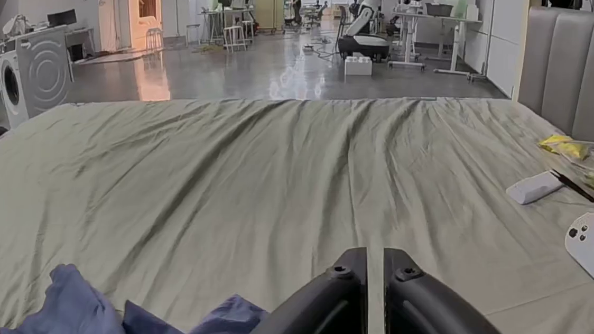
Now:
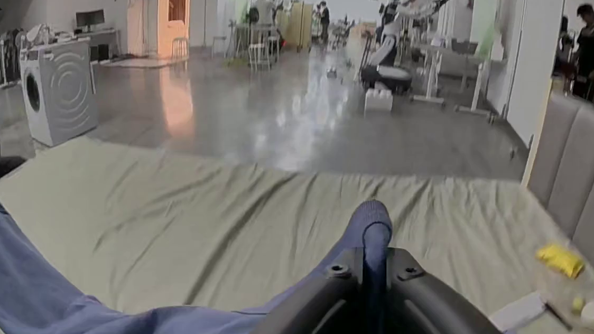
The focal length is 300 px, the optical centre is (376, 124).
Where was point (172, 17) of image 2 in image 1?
[143, 13]
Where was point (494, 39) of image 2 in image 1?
[468, 2]
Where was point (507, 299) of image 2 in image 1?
[520, 176]
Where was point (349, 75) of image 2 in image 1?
[325, 49]
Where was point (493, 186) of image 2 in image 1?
[484, 102]
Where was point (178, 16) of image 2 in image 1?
[149, 12]
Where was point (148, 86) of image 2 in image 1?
[124, 79]
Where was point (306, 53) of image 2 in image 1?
[281, 34]
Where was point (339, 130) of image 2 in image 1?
[321, 94]
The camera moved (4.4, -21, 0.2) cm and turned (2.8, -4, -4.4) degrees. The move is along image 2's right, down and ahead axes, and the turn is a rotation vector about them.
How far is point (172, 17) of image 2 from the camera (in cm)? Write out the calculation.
Same point in image 1: (143, 13)
Lens distortion: too large to triangulate
Depth ≈ 609.7 cm
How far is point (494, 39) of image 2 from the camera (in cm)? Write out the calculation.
Same point in image 1: (468, 2)
Lens distortion: too large to triangulate
Depth ≈ 337.8 cm
